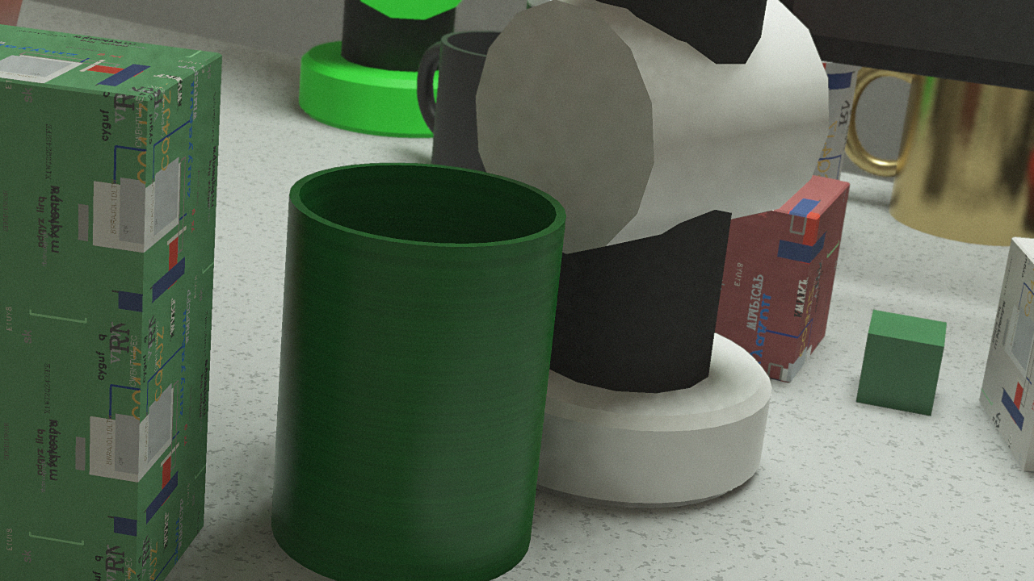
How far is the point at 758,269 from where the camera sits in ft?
2.35

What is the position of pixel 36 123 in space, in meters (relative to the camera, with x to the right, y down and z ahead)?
(-0.126, -0.044, 0.458)

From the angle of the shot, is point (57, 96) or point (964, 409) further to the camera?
point (964, 409)

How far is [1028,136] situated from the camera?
36.22 inches

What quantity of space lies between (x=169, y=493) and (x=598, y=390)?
0.16 meters

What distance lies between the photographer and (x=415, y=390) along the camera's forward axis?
511 mm

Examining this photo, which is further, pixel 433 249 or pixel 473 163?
pixel 473 163

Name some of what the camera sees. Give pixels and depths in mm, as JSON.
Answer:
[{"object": "block", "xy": [901, 362], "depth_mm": 702}]

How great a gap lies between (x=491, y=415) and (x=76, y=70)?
0.16m

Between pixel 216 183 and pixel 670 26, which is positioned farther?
pixel 670 26

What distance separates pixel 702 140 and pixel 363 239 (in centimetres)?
12.7

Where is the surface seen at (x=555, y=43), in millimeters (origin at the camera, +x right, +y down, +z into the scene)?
(13, -81, 573)

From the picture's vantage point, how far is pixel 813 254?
0.71m

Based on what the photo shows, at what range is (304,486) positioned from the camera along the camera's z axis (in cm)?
53.5

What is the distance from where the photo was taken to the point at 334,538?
53.2 cm

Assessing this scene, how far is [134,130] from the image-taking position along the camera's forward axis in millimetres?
454

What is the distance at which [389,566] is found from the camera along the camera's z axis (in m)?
0.53

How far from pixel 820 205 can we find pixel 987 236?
0.25 metres
